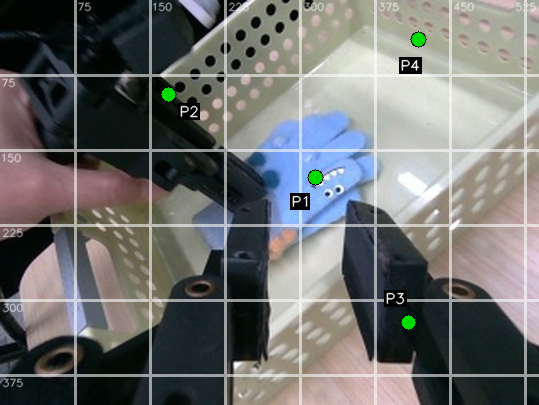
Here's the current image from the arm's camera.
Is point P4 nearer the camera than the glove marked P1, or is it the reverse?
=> The glove marked P1.
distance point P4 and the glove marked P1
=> Approx. 14.2 centimetres.
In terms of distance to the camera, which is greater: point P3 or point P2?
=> Point P2.
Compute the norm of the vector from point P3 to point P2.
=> Approx. 20.1 centimetres.
